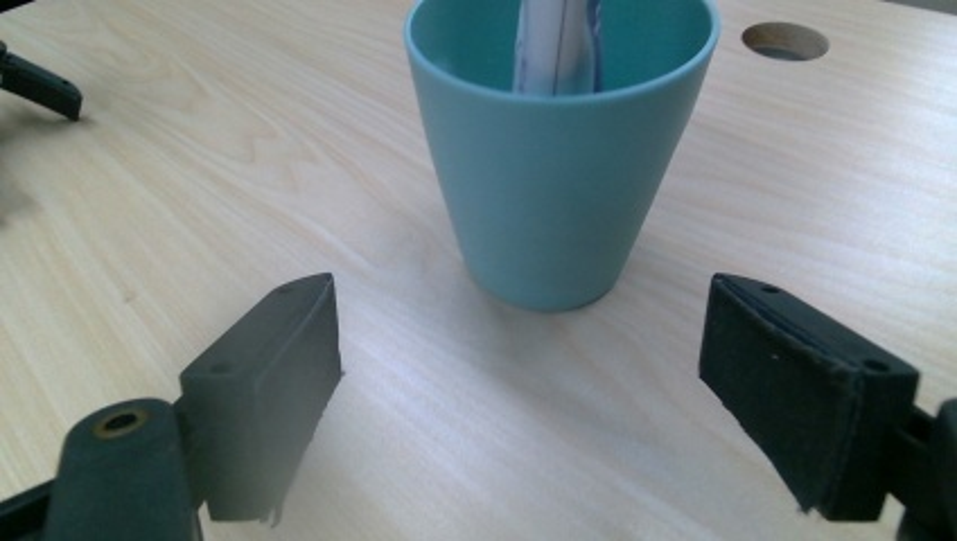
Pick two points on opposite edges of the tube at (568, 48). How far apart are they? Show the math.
Physical size ≈ 2.1 cm
Edges: (515, 48), (599, 48)
Size in the image = 599 - 515 = 84 px
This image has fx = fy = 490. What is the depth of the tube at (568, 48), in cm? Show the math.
Depth = focal length · physical size / size in the image = 490 · 2.1 / 84 = 12.2 cm
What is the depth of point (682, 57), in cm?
14.9
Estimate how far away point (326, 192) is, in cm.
25.1
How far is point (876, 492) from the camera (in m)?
0.067
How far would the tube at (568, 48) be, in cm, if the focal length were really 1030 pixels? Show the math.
Depth = focal length · physical size / size in the image = 1030 · 2.1 / 84 = 25.8 cm
